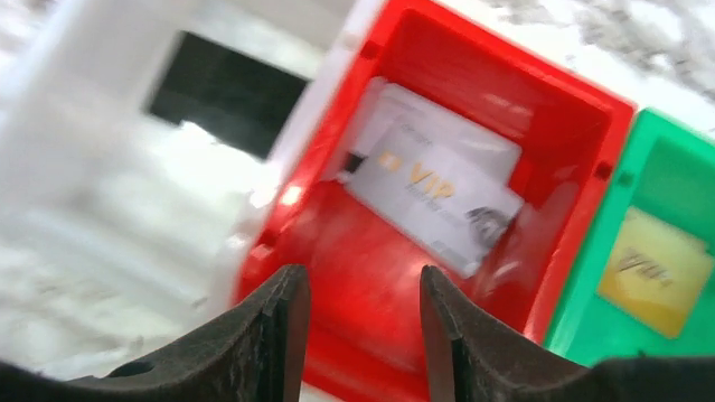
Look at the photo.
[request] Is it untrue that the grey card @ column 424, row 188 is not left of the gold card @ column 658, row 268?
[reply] yes
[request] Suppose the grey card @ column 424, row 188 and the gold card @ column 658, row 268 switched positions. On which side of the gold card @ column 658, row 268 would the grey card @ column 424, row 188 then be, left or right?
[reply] right
